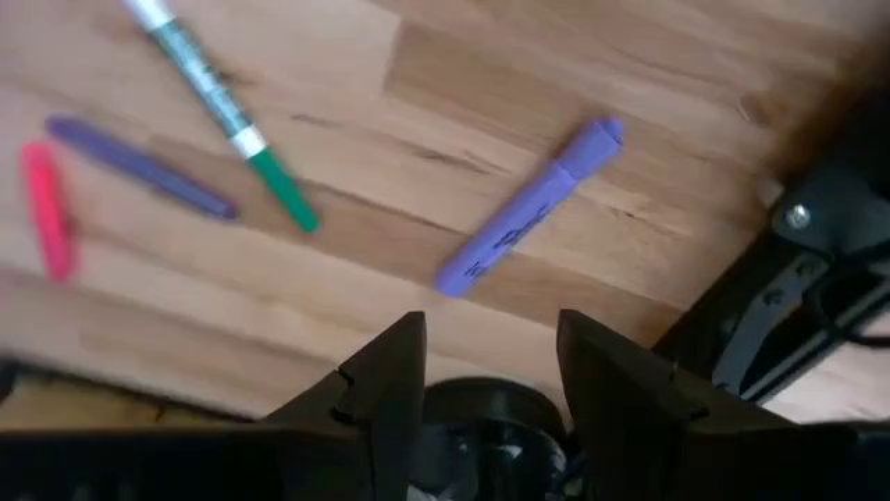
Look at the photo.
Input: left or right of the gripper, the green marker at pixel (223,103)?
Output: Left.
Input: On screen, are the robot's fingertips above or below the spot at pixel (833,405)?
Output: Above.
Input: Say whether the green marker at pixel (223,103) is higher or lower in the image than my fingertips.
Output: Higher.
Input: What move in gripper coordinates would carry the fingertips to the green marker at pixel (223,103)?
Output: Left: 0.112 m, then up: 0.047 m, then forward: 0.111 m.
